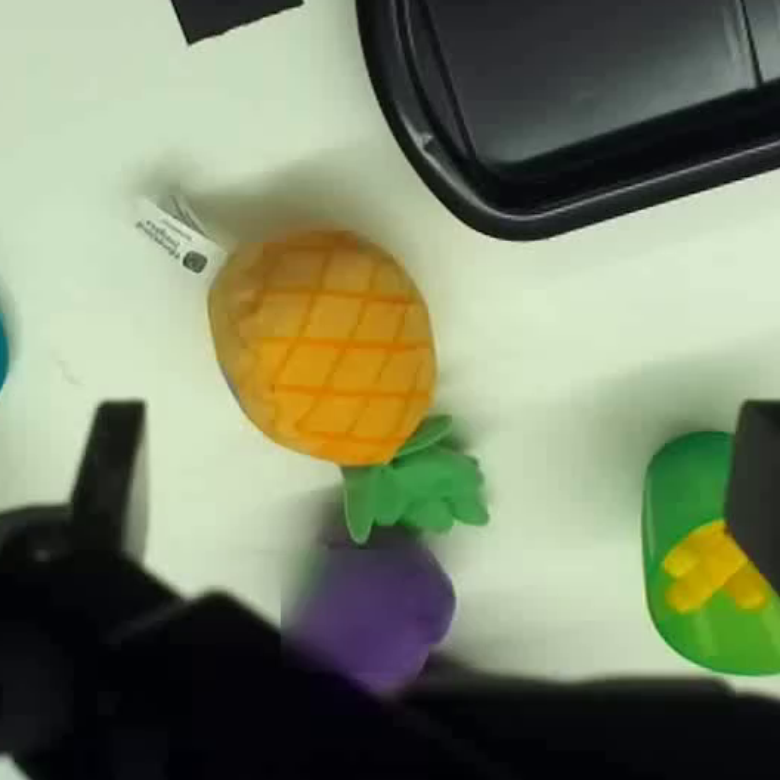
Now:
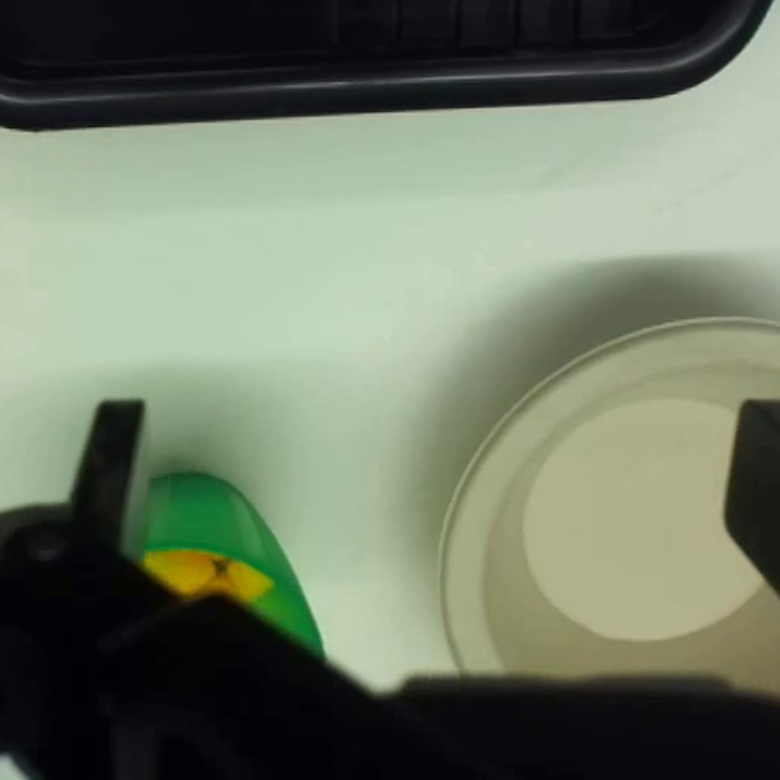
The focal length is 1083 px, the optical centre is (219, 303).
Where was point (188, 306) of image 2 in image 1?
[674, 318]
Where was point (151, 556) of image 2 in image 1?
[716, 519]
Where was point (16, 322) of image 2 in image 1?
[543, 358]
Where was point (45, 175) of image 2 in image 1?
[545, 253]
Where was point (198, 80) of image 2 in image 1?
[663, 171]
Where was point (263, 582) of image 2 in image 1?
out of view
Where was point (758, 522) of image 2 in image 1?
on the gripper
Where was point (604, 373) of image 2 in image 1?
out of view
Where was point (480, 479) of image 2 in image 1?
out of view
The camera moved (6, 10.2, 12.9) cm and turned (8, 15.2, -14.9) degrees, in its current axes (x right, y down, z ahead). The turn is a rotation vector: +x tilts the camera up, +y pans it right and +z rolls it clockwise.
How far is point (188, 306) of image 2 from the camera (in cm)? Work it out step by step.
Same point in image 1: (674, 318)
Lens distortion: small
Corrected for the turn = (674, 318) rotated by (-8, -15.2, 14.9) degrees = (334, 539)
Parallax in y = 539 - 306 = 233 px
Pixels from centre = 539 - 303 = 236 px
Depth = (focal length * move down - pixels from centre * move ahead) / parallax = (1083 * 10.2 - 236 * 12.9) / 233 = (11046.6 - 3044.4) / 233 = 8002.2 / 233 = 34.3 cm
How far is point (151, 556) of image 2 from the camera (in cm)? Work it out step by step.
Same point in image 1: (716, 519)
Lens distortion: small
Corrected for the turn = (716, 519) rotated by (-8, -15.2, 14.9) degrees = (329, 741)
Parallax in y = 741 - 556 = 185 px
Pixels from centre = 741 - 303 = 438 px
Depth = (focal length * move down - pixels from centre * move ahead) / parallax = (1083 * 10.2 - 438 * 12.9) / 185 = (11046.6 - 5650.2) / 185 = 5396.4 / 185 = 29.2 cm
